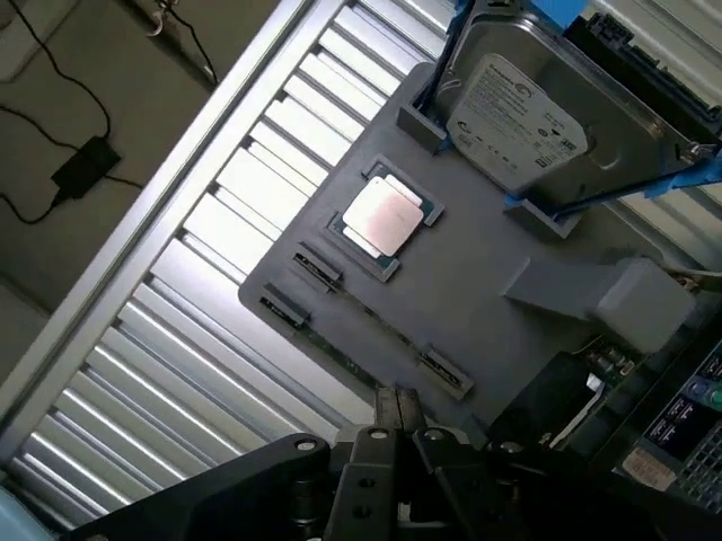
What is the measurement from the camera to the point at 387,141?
30.0 cm

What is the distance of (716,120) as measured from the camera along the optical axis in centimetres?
15.2

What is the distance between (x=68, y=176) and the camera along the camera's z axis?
1.145 m

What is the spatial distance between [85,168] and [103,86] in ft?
0.717

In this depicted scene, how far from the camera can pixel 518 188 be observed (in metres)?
0.277

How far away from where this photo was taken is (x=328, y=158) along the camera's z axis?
30.8 cm

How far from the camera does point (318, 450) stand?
101mm

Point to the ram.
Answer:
[398, 336]

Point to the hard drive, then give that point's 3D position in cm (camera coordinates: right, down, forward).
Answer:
(520, 107), at (7.2, -7.6, 19.8)

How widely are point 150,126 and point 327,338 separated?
1070 mm

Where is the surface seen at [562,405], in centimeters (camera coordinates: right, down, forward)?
(10.8, 6.9, 23.5)

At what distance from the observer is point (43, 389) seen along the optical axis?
319mm

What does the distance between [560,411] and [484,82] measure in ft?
0.561

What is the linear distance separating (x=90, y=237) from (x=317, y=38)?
1082mm

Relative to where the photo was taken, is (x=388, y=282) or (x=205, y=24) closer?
(x=388, y=282)

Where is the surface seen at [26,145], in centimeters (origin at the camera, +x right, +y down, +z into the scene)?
(-87.4, -34.1, 115.0)

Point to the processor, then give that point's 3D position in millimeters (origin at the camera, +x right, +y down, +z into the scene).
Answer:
[387, 215], at (18, -39, 288)

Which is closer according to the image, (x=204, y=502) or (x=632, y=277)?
(x=204, y=502)

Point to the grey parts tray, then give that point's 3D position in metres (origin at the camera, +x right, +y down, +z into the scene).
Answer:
(486, 264), at (0.086, -0.008, 0.302)

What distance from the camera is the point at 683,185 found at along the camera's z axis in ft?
0.550

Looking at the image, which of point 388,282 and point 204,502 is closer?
point 204,502
